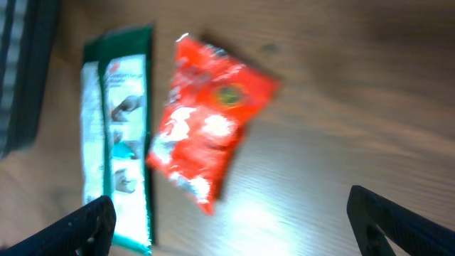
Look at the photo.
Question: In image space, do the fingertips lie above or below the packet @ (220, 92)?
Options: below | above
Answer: below

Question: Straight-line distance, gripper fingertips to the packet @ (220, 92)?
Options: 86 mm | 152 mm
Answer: 152 mm

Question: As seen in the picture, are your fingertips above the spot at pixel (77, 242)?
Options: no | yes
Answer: yes

